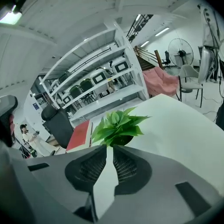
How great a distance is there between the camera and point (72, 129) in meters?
0.71

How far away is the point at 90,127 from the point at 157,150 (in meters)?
0.45

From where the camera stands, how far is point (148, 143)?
225 millimetres

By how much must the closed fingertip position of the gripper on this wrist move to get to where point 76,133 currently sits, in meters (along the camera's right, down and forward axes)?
(-0.261, 0.111, 0.354)

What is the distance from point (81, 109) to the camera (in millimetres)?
1878

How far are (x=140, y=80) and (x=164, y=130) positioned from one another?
149.5cm

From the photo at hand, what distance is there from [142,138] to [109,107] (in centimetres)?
191.6

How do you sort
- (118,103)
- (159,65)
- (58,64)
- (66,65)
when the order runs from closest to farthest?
(58,64) < (66,65) < (118,103) < (159,65)

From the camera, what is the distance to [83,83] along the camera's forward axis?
134.5 centimetres

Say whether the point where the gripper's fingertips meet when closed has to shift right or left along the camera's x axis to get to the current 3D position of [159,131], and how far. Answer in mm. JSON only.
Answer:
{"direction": "right", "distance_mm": 214}

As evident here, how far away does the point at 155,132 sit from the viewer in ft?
0.81

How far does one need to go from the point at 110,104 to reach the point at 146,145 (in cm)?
192.8

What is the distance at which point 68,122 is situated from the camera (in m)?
0.67

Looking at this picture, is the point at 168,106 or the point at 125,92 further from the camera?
the point at 125,92

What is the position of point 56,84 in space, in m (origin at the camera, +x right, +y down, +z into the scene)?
(-1.272, -0.648, 1.193)

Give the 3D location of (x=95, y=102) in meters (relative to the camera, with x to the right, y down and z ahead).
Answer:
(-0.499, -0.294, 1.906)

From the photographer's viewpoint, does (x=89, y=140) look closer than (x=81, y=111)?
Yes

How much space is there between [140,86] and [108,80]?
28.53 inches

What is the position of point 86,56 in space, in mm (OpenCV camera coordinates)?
(-627, -1438, 1329)

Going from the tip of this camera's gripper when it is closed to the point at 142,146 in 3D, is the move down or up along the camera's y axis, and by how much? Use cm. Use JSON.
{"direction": "down", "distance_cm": 7.8}

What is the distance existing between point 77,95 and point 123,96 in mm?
1036

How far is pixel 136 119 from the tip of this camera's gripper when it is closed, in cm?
11.2

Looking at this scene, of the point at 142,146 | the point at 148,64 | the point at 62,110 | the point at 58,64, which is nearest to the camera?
the point at 142,146

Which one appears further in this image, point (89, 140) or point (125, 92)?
point (125, 92)

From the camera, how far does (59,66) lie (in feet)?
3.35

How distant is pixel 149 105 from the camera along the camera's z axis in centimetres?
41.5

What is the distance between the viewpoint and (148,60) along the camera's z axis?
3718 mm
